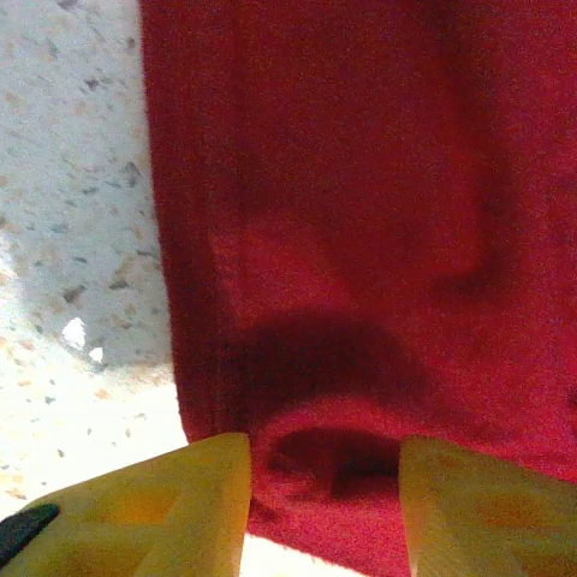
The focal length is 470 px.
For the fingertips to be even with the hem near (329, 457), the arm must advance 0.5 inches.
